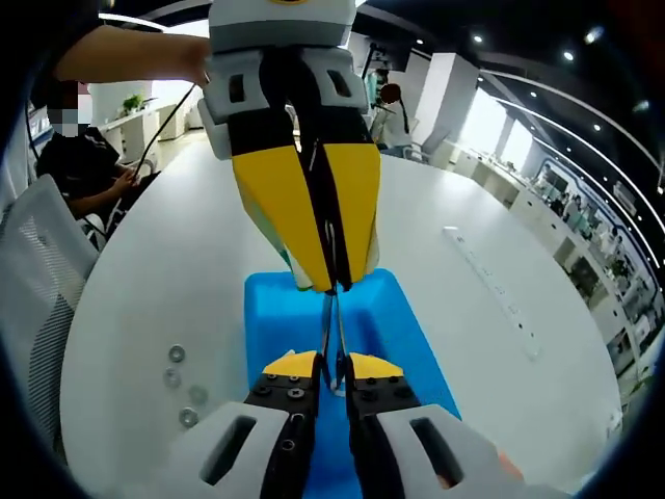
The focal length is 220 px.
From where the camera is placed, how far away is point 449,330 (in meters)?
0.214

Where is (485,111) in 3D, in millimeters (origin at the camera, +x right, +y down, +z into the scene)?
(3175, -3008, 3062)

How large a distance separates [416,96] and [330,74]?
444.5 centimetres

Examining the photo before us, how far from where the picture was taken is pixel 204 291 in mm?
187

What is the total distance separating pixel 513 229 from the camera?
0.551 metres

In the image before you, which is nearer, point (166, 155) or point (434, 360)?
point (434, 360)

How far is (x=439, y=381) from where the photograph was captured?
11.9 cm

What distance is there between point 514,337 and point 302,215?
1.084 ft

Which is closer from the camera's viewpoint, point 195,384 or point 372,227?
point 372,227

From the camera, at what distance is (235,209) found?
29.6 cm

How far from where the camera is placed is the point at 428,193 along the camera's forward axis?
52.0cm

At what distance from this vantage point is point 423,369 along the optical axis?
0.442 feet

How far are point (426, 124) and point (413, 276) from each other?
4.080m

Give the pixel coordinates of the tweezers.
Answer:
(330, 331)

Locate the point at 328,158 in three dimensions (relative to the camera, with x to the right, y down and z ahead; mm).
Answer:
(-2, -32, 69)

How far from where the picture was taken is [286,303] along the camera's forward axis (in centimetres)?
17.6

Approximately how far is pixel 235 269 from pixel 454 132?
14.722ft

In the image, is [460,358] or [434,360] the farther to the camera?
[460,358]
